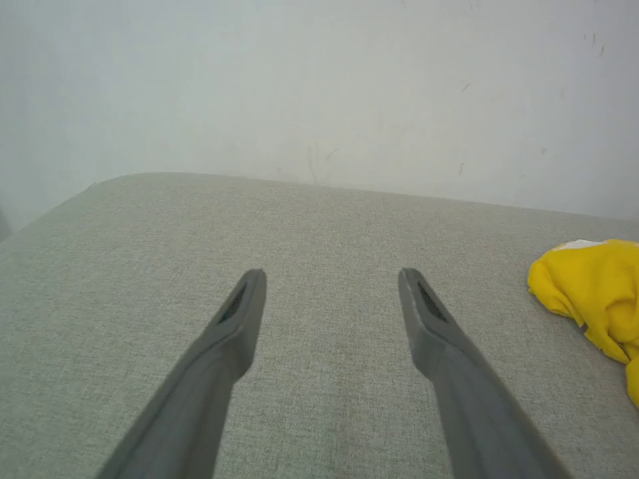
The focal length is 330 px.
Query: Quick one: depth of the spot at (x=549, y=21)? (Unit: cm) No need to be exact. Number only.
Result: 43
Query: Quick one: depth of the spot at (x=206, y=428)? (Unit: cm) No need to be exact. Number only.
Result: 7
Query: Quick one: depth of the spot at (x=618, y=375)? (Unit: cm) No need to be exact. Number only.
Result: 19
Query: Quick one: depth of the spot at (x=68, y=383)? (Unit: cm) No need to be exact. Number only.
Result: 20
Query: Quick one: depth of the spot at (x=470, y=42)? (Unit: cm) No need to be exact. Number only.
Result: 47
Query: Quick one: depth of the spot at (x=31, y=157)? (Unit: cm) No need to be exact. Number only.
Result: 72
